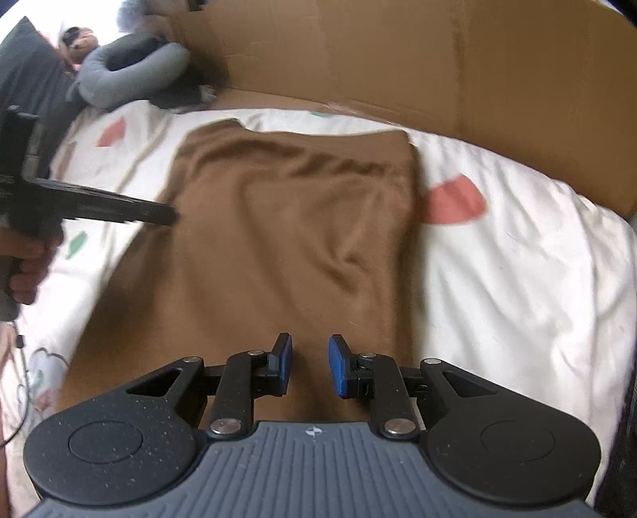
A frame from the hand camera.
Query: Give the pixel coordinates of a grey cushion.
Result: [131, 72]
Query: Depth estimate for the cardboard at [398, 52], please.
Result: ~26.0cm
Query: At which pixel can you see the bed, and how far away, in centimetres?
Result: [518, 279], 17.0cm
Query: How far away from the viewer does the brown garment at [287, 223] sit?
Result: ~22.5cm
Query: What's the camera's distance to pixel [302, 52]?
Result: ~36.1cm
Query: Distance of pixel [199, 141] from the lens?
Result: ~28.6cm
